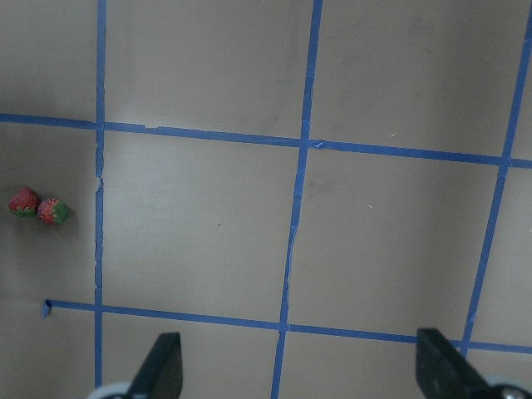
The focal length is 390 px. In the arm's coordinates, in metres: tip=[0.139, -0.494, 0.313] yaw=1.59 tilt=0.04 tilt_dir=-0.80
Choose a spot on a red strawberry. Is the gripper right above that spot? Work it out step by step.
Red strawberry: pixel (25, 201)
Spot straight below the gripper: (287, 213)
Offset right in the image ≈ -0.312 m
Offset up in the image ≈ 0.023 m
Image right, in the arm's axes = (cos(yaw), sin(yaw)) = (cos(1.59), sin(1.59)) = (-0.019, 1.000)
Image up, in the arm's axes = (-sin(yaw), cos(yaw)) = (-1.000, -0.019)
Move = offset right × image right + offset up × image up = -0.312 × (-0.019, 1.000) + 0.023 × (-1.000, -0.019) = (-0.017, -0.312) m
Goal = tip + move = (0.139, -0.494) + (-0.017, -0.312) = (0.122, -0.806) m
Length of the move = √((-0.017)² + (-0.312)²) = 0.312 m
Lined up (within 0.02 m)? 0.312 ≥ 0.02, so no
